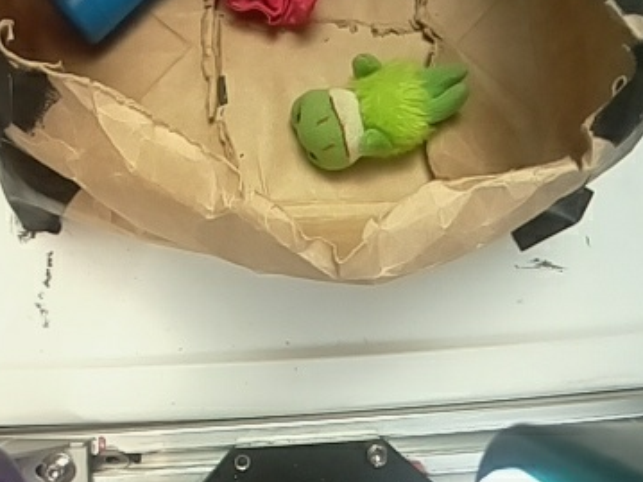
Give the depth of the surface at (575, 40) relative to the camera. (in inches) around 11.3 inches
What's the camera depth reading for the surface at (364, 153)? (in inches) around 10.5 inches
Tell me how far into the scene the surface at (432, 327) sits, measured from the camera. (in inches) around 11.2 inches
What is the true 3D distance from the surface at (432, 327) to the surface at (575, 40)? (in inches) around 5.8 inches
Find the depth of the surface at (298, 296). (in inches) around 10.9 inches
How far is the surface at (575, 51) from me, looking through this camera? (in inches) around 11.3 inches
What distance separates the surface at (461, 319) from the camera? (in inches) around 11.3 inches
